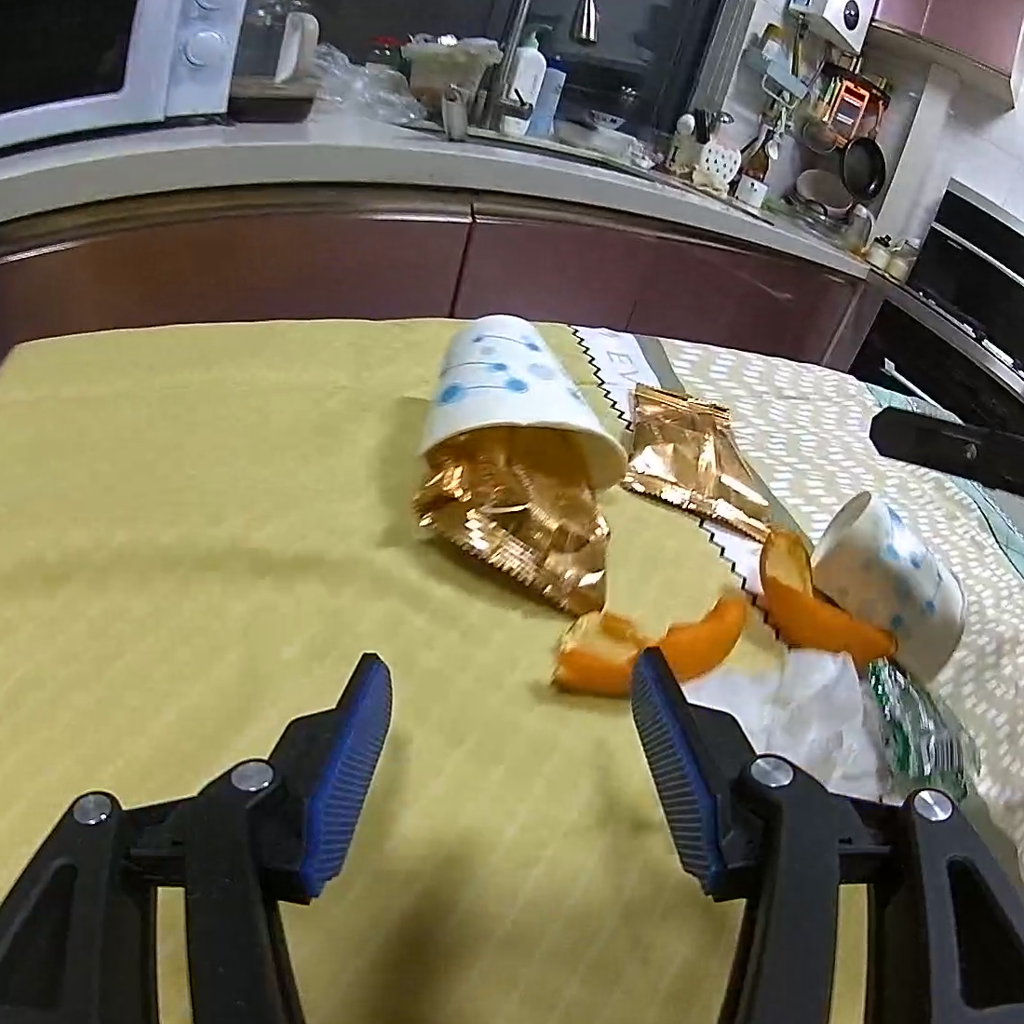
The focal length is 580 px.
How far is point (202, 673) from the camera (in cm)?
14.4
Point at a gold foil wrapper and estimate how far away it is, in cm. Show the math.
Pixel: (505, 493)
Endpoints: (436, 446), (606, 545)
Size in the image = sqrt((606 - 436)^2 + (545 - 446)^2) = 197 px
Actual size ≈ 7.2 cm
Distance = focal length * actual size / size in the image = 580 * 7.2 / 197 = 21.2 cm
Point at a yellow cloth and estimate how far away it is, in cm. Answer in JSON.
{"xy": [154, 552], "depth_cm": 16.9}
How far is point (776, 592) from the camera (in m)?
0.209
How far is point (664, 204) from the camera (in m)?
0.734
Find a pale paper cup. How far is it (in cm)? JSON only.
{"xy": [501, 371], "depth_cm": 22.1}
